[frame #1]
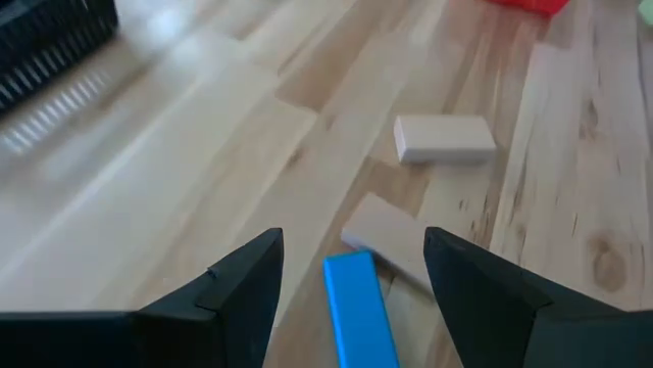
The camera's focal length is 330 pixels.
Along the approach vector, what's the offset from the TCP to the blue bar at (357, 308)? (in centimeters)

3.0

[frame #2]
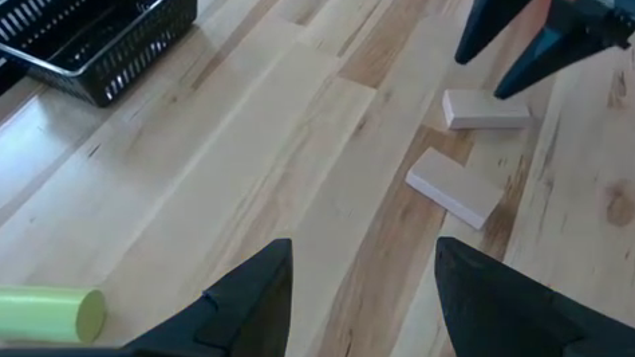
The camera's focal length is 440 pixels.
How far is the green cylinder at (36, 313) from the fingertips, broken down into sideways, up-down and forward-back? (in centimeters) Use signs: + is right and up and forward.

-17.2, -9.2, 10.1

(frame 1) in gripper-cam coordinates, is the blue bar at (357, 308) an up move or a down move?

down

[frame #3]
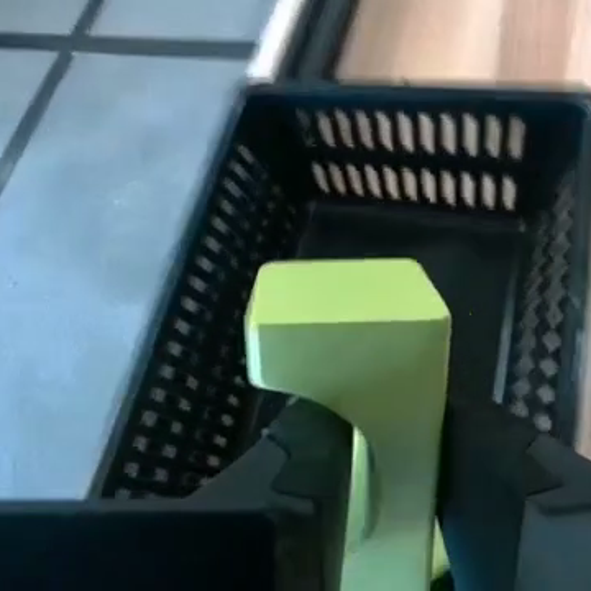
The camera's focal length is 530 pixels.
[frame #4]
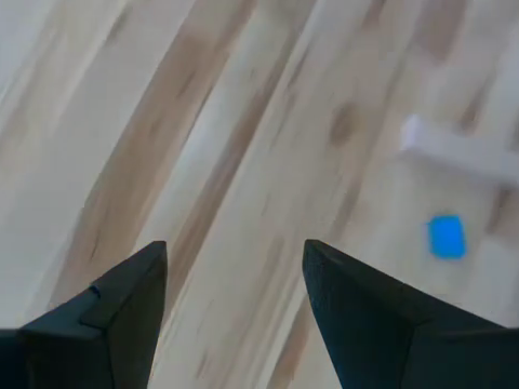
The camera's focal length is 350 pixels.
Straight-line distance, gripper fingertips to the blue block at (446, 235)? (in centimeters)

25.5

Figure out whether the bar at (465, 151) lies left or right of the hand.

right

